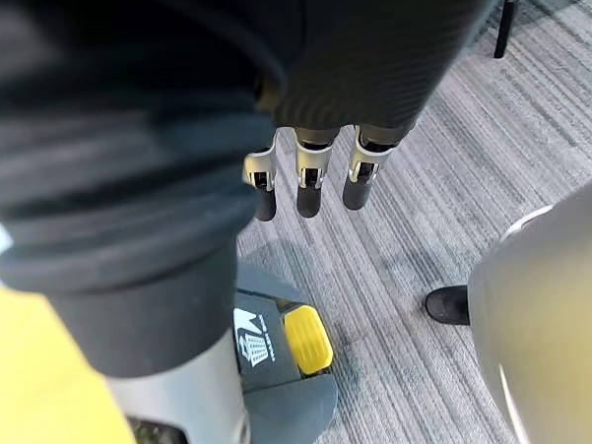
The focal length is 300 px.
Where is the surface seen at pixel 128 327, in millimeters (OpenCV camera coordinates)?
(-29, 18, 51)

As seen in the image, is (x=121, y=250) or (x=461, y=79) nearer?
(x=121, y=250)

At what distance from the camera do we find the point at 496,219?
1.789ft

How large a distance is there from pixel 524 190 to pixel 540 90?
213mm

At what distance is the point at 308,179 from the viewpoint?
160 mm

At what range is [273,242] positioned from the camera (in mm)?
708

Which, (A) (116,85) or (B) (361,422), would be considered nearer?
(A) (116,85)

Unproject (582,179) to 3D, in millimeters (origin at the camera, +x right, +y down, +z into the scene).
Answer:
(496, -73, 520)

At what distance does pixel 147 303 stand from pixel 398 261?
1.907 feet

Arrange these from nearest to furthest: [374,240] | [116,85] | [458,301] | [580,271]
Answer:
[116,85], [580,271], [458,301], [374,240]

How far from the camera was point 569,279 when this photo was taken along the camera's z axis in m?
0.112

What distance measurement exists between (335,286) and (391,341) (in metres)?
0.144

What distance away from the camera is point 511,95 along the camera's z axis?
0.604 metres

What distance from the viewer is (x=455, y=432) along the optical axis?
47.4 centimetres

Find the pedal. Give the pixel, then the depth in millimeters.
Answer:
(309, 340), 554 millimeters

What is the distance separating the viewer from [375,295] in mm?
579

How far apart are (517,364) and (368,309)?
0.455 m

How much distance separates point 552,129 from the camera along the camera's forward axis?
1.840ft
